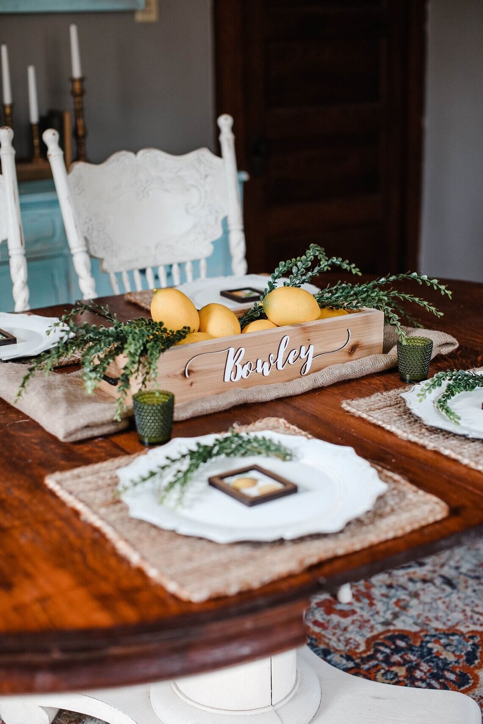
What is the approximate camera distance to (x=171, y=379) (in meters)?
1.15

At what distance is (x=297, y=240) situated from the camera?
3781 millimetres

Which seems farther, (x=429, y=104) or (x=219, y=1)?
(x=429, y=104)

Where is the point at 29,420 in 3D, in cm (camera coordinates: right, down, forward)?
(-30, 8, 114)

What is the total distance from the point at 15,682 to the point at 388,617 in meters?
1.38

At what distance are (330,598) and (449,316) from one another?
2.59 feet

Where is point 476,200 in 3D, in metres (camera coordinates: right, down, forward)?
(1.18, -0.81, 4.02)

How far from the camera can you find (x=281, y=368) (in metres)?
1.24

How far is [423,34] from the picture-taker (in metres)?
3.87

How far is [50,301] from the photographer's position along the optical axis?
2775 millimetres

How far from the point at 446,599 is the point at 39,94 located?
237cm

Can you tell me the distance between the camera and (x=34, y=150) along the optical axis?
296 centimetres

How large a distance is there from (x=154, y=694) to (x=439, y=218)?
329 cm

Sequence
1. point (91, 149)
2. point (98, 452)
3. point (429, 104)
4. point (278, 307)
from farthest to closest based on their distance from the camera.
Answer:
point (429, 104)
point (91, 149)
point (278, 307)
point (98, 452)

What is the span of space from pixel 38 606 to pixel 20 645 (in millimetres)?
45

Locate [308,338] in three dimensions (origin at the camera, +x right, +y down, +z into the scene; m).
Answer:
(0.10, -0.04, 1.25)

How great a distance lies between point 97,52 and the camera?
3.19 m

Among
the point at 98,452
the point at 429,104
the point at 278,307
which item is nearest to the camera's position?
the point at 98,452

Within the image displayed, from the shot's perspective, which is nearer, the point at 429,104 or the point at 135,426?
the point at 135,426

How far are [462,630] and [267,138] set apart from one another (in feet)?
7.91

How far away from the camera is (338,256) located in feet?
12.8

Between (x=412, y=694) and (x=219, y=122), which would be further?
(x=219, y=122)

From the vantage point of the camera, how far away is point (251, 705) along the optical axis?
127 centimetres
